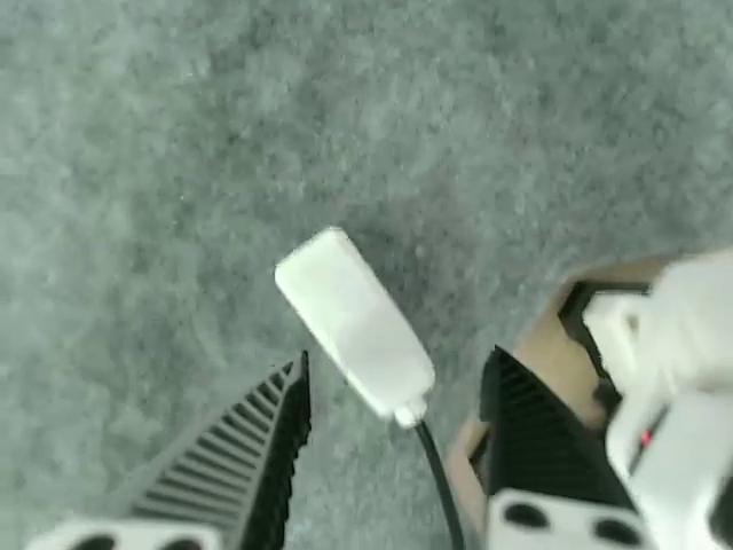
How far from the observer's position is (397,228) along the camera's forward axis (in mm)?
162

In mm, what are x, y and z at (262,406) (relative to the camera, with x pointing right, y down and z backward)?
(-20, 26, -103)

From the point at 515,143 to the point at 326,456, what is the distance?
0.116 m

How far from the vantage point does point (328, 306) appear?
0.122 metres

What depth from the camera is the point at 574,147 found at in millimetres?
170

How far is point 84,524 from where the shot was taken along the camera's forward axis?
0.073 metres

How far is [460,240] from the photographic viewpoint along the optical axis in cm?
16.5

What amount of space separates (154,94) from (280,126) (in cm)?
3.7

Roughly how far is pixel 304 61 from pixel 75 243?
0.284 ft

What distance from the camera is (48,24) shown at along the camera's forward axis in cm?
14.9

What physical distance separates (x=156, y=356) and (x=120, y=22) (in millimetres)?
99

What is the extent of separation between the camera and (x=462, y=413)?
6.51 inches

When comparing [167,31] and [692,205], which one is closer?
[167,31]

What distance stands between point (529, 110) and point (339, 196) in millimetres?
68

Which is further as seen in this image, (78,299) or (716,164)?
(716,164)

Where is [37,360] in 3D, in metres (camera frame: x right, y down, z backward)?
(-0.094, 0.025, -0.149)

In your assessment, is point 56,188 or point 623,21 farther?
point 623,21

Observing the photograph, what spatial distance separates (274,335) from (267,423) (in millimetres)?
62

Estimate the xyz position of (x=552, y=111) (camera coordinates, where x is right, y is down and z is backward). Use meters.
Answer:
(0.061, -0.053, -0.168)

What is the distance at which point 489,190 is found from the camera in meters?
0.166

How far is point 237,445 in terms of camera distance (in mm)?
92
